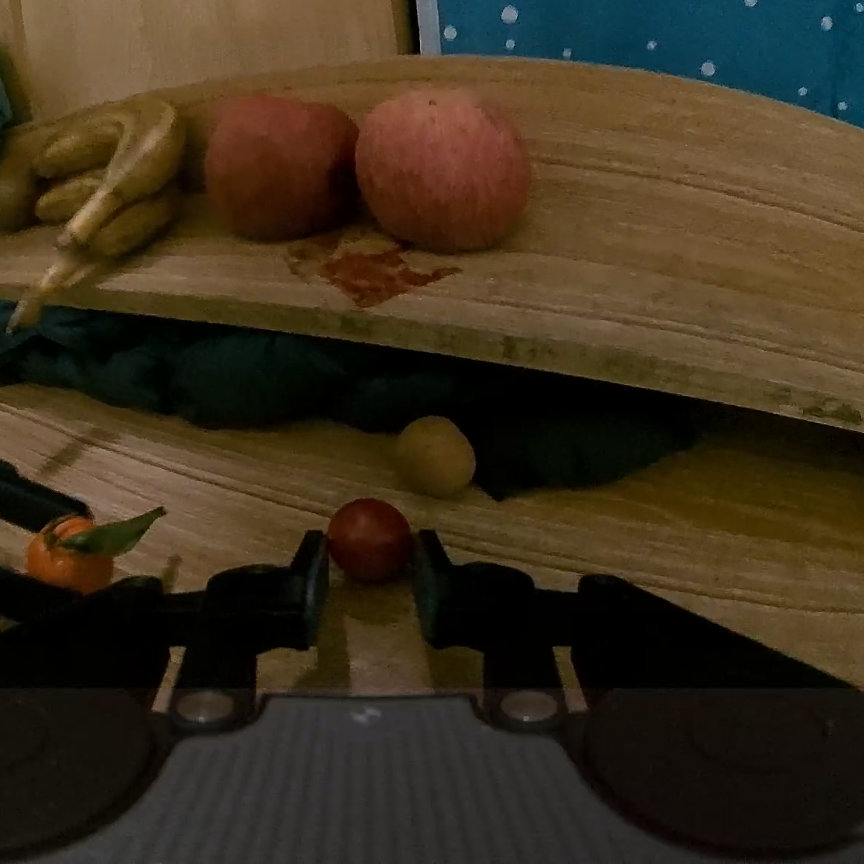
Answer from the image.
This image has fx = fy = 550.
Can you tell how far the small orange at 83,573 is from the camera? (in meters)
Roughly 0.145 m from the viewpoint.
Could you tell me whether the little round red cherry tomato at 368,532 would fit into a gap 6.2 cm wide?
yes
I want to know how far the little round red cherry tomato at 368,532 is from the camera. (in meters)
I'd estimate 0.155 m.
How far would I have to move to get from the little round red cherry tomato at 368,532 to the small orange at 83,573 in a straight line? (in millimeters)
Roughly 87 mm.
